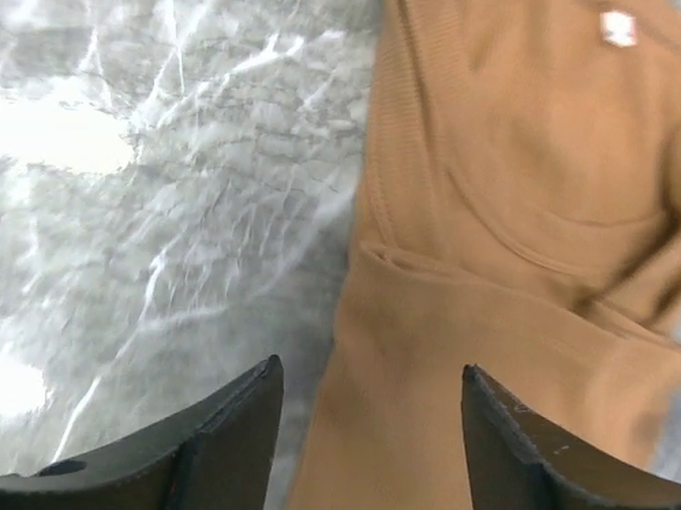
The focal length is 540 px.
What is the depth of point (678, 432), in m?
0.312
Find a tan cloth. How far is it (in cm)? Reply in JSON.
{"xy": [560, 179], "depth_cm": 24.0}
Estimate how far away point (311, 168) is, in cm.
19.6
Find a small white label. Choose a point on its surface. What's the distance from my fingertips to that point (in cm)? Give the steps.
Where the fingertips would meet: pixel (371, 375), depth ≈ 14.9 cm
Small white label: pixel (617, 25), depth ≈ 23.8 cm
Forward = object depth − fingertip depth = 23.8 − 14.9 = 8.9 cm
Right of the fingertips ≈ 10.7 cm
Down from the fingertips ≈ -14.7 cm
Total distance = √(forward² + right² + down²) = √(8.9² + 10.7² + (-14.7)²) = 20.2 cm
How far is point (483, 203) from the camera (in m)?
0.226
